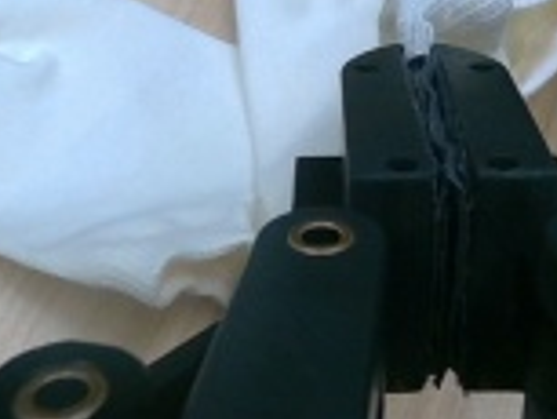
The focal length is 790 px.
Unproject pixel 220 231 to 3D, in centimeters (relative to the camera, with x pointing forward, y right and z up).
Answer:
(18.6, -1.3, -0.5)

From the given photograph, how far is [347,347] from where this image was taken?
0.213 feet

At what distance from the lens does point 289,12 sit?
8.48 inches

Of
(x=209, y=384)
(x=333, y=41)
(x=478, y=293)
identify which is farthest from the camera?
(x=333, y=41)

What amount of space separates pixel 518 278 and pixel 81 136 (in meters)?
0.148

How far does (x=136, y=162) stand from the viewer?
0.205 meters

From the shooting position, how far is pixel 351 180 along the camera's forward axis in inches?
3.37

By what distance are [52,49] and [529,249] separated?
0.174 metres

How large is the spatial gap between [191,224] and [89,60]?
0.207 feet

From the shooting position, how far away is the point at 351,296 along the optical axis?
0.070m

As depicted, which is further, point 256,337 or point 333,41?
point 333,41

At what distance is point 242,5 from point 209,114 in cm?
3.4

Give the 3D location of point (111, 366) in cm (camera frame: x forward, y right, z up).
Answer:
(6.7, -1.3, -1.2)

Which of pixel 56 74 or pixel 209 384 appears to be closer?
pixel 209 384

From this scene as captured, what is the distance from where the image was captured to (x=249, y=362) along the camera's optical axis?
6.5 centimetres

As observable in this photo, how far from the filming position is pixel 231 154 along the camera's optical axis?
0.204m

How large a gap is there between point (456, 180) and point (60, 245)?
124 millimetres

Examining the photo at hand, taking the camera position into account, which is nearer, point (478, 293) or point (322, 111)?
point (478, 293)

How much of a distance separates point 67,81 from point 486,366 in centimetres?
16.2

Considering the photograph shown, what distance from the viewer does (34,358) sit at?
0.069 meters

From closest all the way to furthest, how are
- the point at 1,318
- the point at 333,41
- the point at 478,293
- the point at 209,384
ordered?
the point at 209,384 < the point at 478,293 < the point at 1,318 < the point at 333,41

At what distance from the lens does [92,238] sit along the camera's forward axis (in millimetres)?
189

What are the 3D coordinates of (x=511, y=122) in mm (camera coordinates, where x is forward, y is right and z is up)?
(92, 28, 10)
